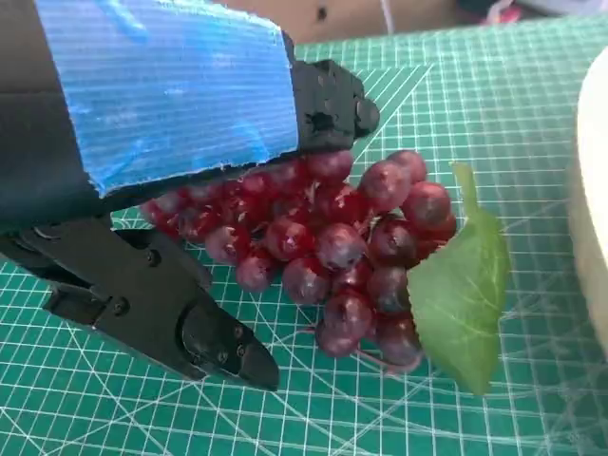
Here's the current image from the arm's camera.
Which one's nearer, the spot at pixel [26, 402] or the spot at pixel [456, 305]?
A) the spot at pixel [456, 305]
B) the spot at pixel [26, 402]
A)
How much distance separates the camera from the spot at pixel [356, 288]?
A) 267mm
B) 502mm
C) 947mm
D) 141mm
D)
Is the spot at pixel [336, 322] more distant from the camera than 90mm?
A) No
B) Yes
B)
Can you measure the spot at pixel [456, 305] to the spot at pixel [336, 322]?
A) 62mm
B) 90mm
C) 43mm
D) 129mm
C)
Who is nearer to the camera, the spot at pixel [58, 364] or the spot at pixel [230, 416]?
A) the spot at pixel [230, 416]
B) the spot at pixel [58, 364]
A)
